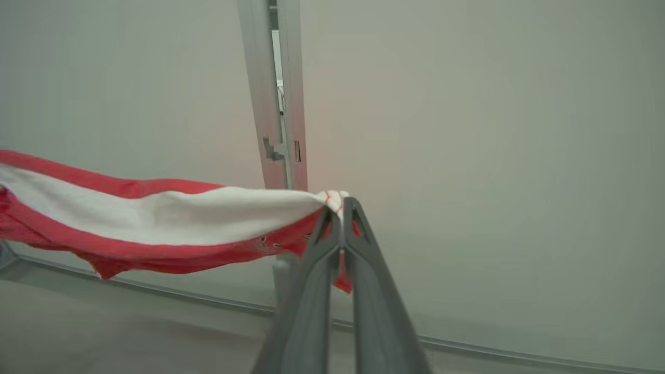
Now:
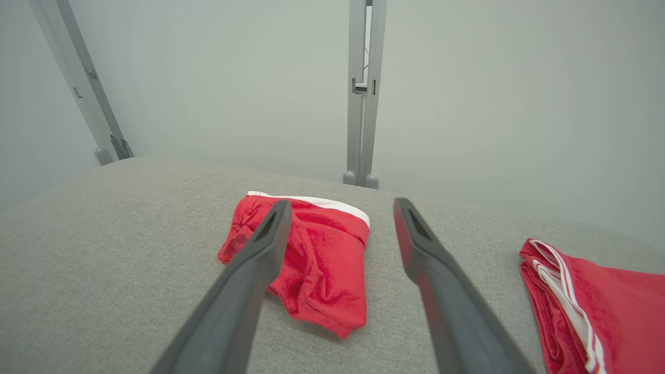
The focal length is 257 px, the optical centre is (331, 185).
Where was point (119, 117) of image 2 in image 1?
out of view
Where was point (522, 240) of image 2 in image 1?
out of view
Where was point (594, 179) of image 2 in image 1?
[595, 286]
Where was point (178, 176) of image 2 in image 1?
out of view
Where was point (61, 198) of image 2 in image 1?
out of view
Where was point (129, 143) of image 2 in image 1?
out of view
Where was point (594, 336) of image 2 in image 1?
out of view
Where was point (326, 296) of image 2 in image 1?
out of view
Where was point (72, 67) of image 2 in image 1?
out of view
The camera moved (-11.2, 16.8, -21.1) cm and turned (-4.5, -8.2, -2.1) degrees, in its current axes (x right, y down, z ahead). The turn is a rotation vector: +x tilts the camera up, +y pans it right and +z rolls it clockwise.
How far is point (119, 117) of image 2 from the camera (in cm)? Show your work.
In image 1: out of view, so can't triangulate
Depth by eye ~ 101.7 cm
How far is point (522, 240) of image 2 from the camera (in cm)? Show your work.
In image 1: out of view, so can't triangulate
Depth by eye ~ 34.2 cm
